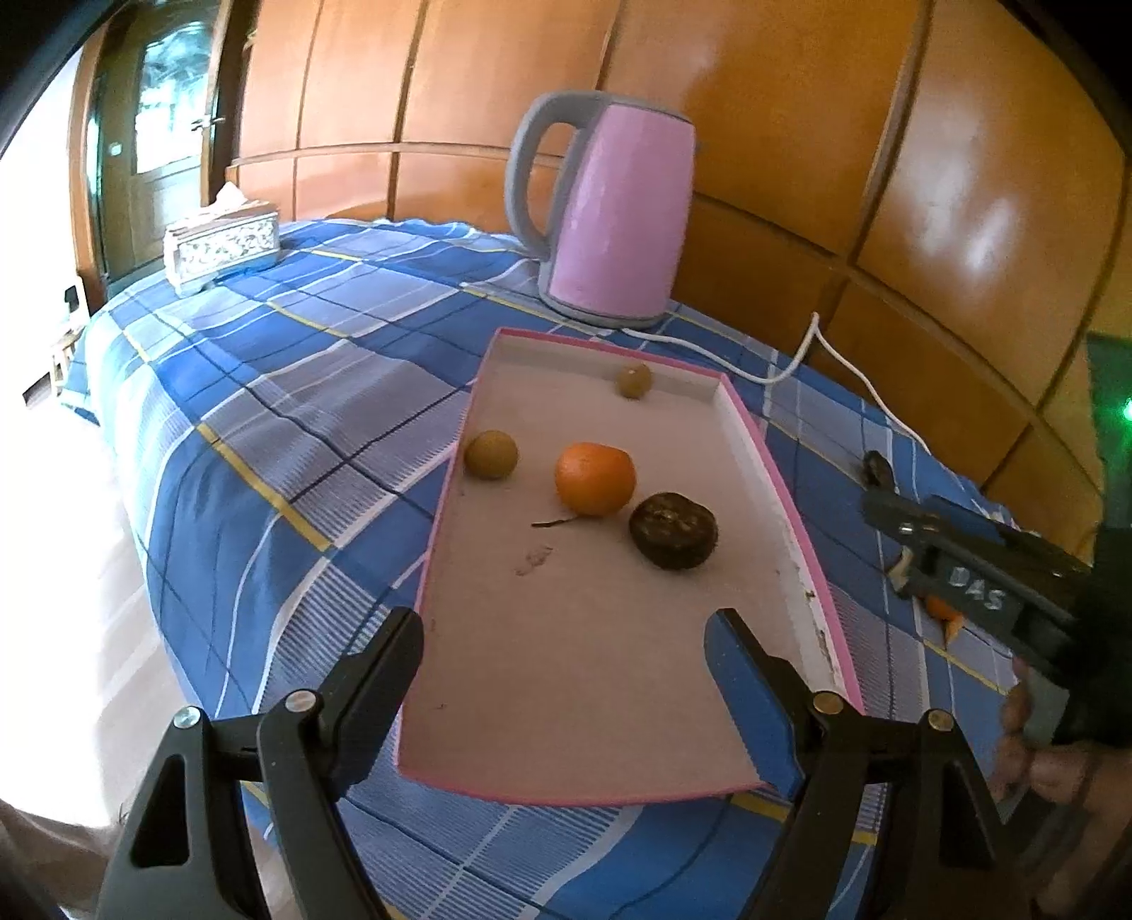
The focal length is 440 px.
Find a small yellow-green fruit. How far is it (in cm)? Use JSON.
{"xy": [489, 455], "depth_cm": 22.7}
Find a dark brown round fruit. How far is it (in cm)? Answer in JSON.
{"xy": [673, 531], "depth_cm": 20.6}
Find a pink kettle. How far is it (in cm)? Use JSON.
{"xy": [608, 211], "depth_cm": 34.8}
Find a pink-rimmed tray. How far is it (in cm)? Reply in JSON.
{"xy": [792, 524], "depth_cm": 22.5}
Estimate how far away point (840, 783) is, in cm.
4.8
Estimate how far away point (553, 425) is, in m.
0.283
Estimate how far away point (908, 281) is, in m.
0.372
